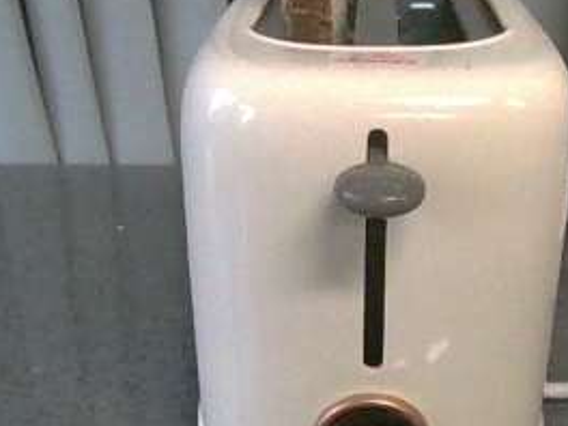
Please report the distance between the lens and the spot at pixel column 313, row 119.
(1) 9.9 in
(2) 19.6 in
1
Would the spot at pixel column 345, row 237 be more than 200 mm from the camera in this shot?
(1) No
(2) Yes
2
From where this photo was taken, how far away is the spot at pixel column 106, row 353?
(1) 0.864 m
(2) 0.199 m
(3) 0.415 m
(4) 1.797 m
3
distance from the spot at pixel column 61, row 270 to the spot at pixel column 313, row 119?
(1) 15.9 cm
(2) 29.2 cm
2
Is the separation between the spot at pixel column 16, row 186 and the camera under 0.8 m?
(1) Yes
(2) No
1
